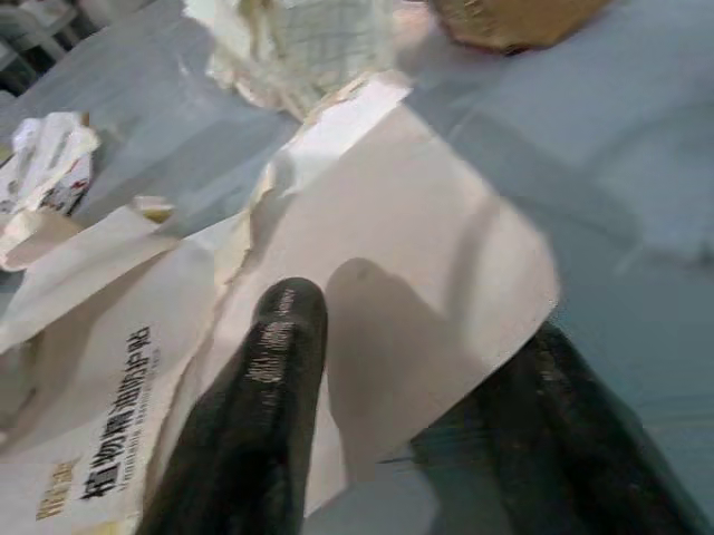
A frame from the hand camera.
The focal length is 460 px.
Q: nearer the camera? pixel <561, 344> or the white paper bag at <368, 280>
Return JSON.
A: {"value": "pixel <561, 344>"}
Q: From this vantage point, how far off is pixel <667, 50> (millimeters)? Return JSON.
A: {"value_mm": 136}
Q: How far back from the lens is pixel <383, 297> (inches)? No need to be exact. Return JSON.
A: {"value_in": 4}
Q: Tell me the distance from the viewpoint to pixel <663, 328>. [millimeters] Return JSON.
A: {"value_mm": 84}
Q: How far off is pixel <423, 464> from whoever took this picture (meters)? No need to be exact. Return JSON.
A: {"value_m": 0.08}
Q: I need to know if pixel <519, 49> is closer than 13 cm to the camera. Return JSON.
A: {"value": false}
